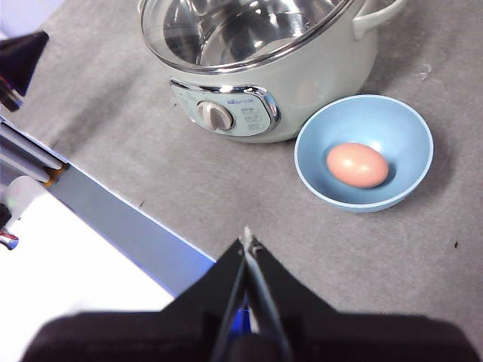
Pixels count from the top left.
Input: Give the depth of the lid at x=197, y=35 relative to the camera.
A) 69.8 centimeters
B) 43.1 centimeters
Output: B) 43.1 centimeters
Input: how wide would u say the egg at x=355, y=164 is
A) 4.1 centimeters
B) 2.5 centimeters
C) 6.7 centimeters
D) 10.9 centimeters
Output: A) 4.1 centimeters
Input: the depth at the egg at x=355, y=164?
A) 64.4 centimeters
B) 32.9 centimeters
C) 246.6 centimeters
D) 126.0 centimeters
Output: B) 32.9 centimeters
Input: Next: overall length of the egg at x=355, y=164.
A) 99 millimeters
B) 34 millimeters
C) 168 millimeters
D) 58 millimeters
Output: D) 58 millimeters
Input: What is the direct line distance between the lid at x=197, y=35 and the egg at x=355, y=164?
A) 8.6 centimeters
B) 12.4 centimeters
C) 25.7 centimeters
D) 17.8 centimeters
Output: C) 25.7 centimeters
